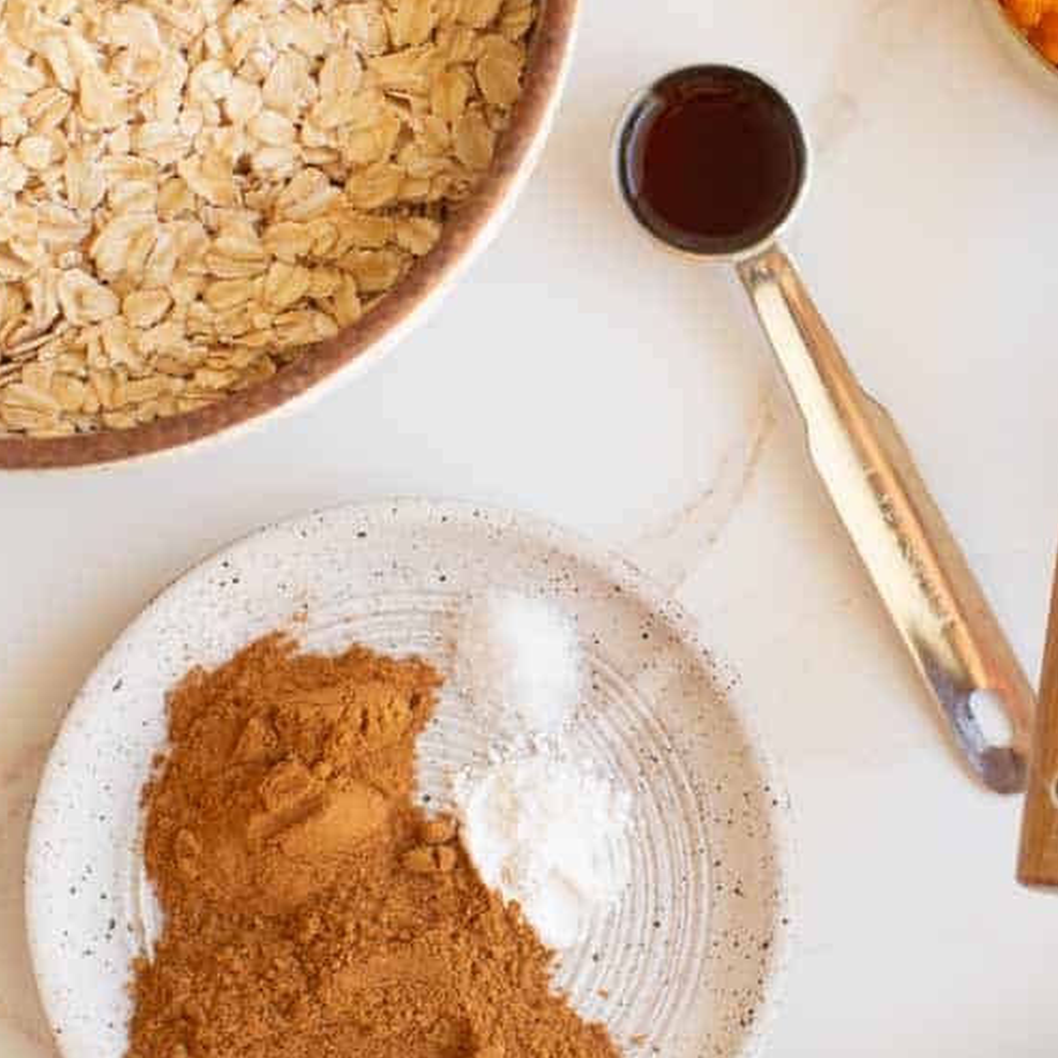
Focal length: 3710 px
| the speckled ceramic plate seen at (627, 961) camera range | 577 millimetres |
